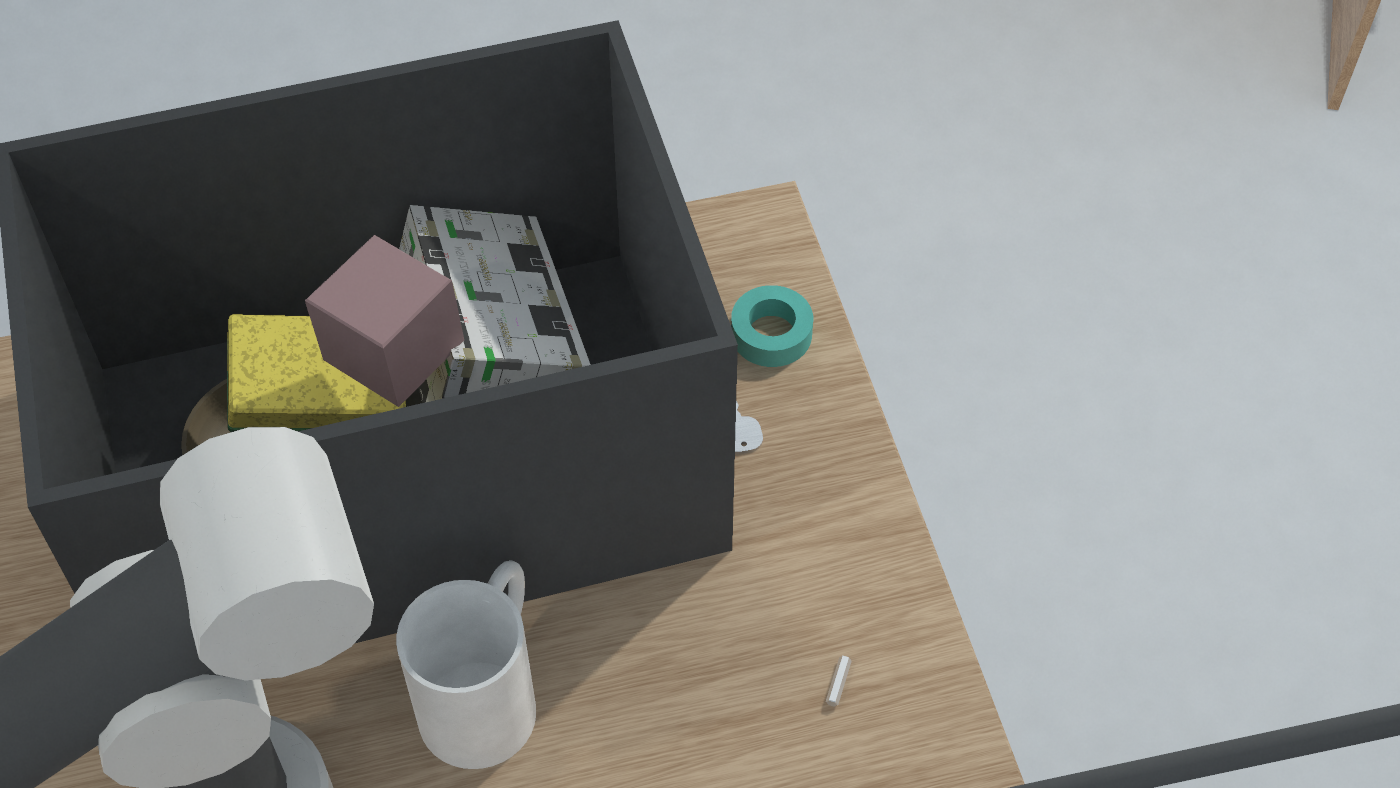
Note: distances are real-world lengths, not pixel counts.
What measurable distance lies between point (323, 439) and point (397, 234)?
0.298 metres

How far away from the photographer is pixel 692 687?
3.852ft

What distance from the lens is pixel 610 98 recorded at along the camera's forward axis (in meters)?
1.235

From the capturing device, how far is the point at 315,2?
2.608 m

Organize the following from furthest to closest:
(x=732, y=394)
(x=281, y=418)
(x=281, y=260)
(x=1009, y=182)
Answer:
(x=1009, y=182) > (x=281, y=260) > (x=281, y=418) > (x=732, y=394)

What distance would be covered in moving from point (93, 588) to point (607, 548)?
1.097 ft

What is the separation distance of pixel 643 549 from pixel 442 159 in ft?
0.924

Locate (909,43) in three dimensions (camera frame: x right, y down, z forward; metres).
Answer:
(0.278, -0.466, 2.563)

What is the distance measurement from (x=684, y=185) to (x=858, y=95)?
27.4cm

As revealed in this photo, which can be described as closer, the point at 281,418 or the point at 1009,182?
the point at 281,418

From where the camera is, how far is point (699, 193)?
94.96 inches

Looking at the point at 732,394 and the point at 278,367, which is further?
the point at 278,367

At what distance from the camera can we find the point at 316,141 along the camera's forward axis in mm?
1193

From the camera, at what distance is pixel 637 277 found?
51.39 inches

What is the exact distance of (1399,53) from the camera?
2552 mm

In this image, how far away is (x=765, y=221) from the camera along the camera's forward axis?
1.387 metres

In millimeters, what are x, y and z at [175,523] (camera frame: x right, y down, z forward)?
(-246, 61, 903)
